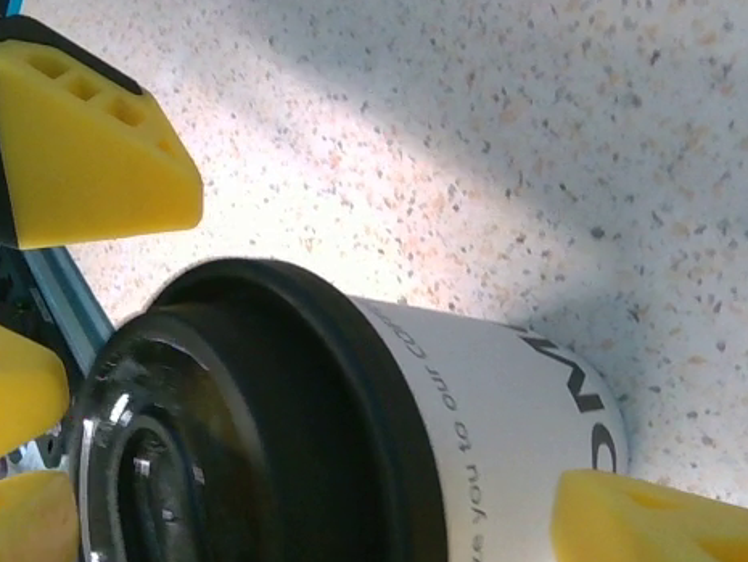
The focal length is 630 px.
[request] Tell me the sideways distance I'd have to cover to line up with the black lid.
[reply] Left: 0.8 cm
